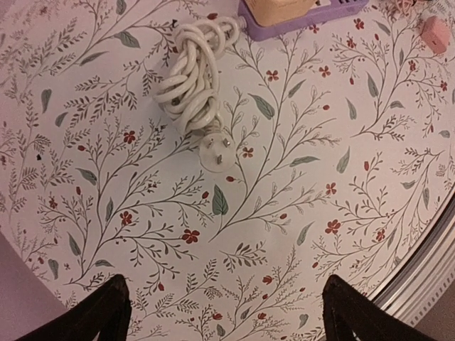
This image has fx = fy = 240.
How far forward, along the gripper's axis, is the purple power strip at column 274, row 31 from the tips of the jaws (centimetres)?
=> 20.1 cm.
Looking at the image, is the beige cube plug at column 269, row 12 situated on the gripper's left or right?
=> Right.
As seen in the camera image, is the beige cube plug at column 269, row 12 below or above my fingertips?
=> Above.
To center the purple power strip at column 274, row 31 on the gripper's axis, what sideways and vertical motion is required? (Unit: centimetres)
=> Right: 5.0 cm; up: 12.1 cm.
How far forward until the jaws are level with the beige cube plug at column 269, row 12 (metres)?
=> 0.152 m.
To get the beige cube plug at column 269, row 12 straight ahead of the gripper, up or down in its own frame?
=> Up.
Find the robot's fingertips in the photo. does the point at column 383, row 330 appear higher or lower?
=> Lower.
